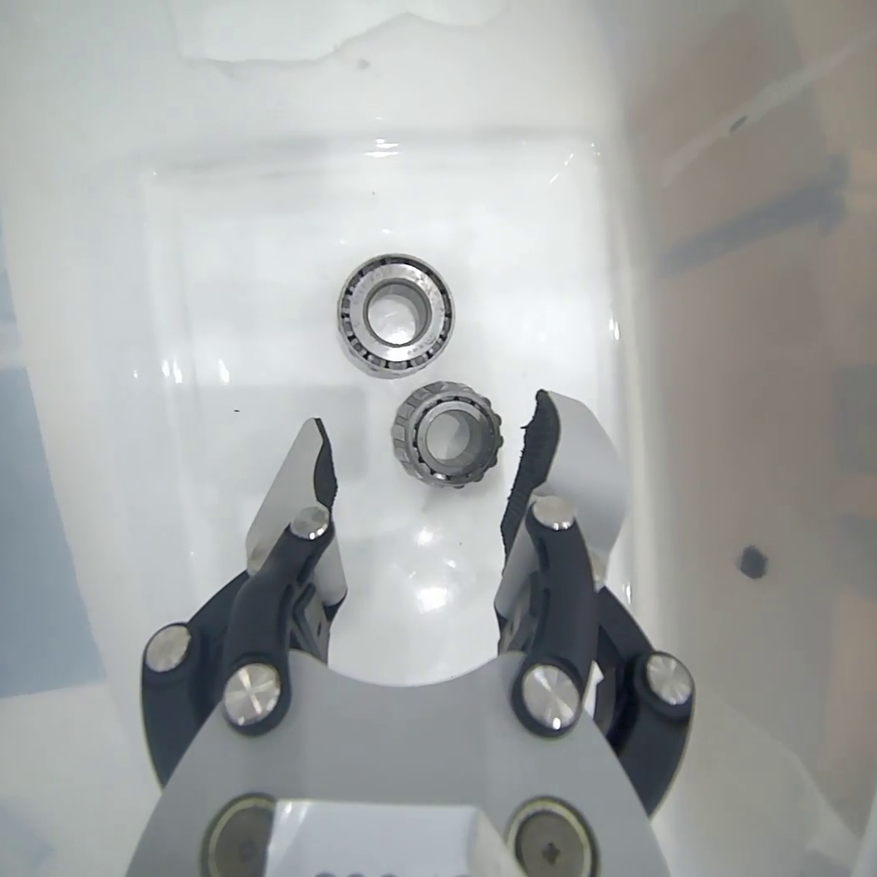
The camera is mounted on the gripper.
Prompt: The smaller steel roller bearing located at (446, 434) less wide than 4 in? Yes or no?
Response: Yes.

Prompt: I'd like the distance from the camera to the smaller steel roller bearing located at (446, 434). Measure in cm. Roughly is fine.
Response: 15 cm.

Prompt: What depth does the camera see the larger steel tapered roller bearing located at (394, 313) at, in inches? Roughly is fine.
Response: 5 in.

